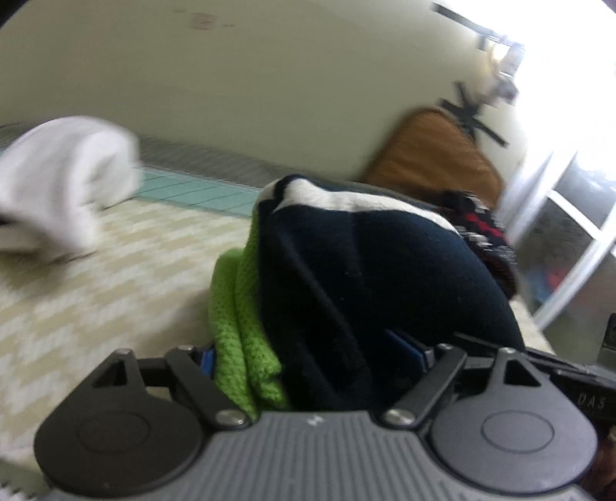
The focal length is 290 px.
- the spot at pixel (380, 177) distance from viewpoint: 468 mm.
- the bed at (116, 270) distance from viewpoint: 177 mm.
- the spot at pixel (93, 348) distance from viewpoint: 127 mm.
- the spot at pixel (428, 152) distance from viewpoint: 453 mm.
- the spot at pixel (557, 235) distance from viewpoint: 496 mm.
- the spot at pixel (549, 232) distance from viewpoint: 517 mm.
